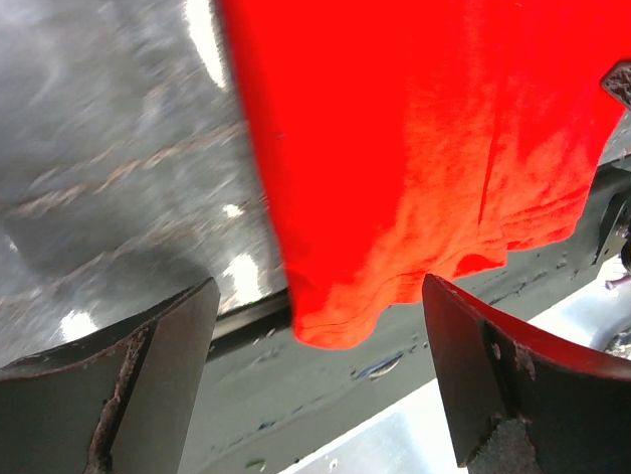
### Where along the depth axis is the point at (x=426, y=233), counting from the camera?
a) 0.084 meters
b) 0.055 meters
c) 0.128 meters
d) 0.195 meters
d

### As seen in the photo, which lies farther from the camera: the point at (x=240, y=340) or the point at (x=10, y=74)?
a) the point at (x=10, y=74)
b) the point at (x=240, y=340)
b

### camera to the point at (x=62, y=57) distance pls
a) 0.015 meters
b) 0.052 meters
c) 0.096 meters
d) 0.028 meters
c

